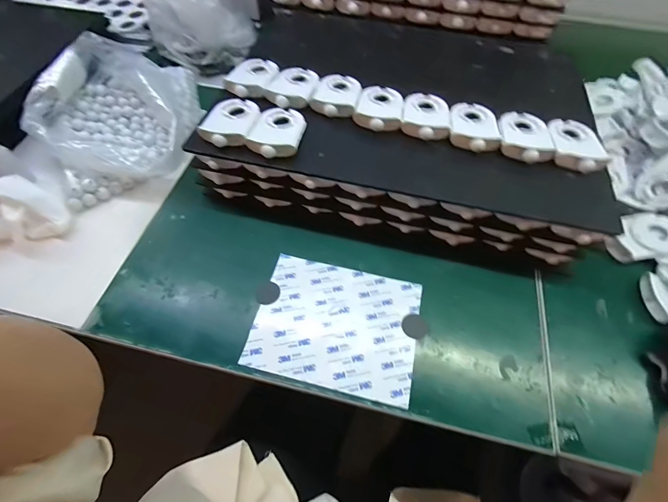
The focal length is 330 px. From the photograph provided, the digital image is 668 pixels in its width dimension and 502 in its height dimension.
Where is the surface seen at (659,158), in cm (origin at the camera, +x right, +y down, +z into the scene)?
(45.0, -12.8, 46.0)

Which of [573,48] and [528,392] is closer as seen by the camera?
[528,392]

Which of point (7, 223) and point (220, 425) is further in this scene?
point (220, 425)

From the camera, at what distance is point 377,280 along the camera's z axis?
39.8 cm

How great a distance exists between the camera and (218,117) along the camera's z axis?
1.366ft

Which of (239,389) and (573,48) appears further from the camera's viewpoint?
(573,48)

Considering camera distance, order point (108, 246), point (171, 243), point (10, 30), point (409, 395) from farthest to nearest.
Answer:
point (10, 30)
point (108, 246)
point (171, 243)
point (409, 395)

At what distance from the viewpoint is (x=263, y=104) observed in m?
0.436

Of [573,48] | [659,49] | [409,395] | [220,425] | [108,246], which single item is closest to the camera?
[409,395]

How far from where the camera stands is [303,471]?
0.549m

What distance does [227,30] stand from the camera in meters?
0.648

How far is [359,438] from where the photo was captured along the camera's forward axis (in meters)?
0.559

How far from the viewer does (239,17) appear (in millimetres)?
658

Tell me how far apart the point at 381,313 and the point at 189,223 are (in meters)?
0.275

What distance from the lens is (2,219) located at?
0.388m

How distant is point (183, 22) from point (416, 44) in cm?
41.3

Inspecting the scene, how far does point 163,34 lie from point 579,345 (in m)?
0.768

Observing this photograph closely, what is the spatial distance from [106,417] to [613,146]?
767 millimetres

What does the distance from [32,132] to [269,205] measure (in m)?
0.308

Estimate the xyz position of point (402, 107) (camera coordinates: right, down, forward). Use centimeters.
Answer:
(8.8, -18.4, 42.7)

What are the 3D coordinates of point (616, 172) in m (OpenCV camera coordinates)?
(0.400, -0.111, 0.471)

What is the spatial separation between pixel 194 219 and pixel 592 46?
5.975 feet

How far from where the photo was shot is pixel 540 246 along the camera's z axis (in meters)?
0.397
